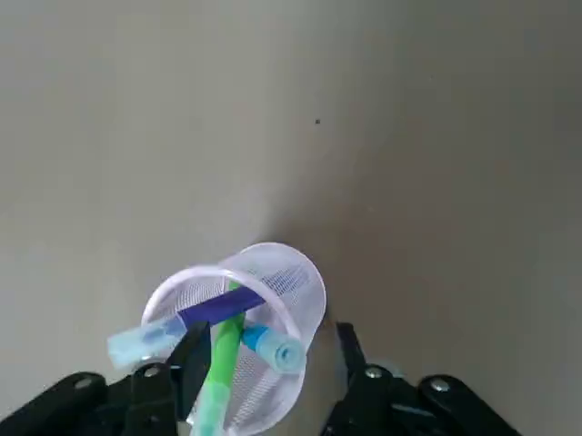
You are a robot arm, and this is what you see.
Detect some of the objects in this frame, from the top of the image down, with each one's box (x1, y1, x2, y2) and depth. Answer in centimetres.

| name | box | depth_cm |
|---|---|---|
| white mesh pen holder | [142, 243, 326, 436] | 19.4 |
| green marker | [191, 313, 245, 436] | 17.3 |
| blue marker | [242, 324, 306, 374] | 15.6 |

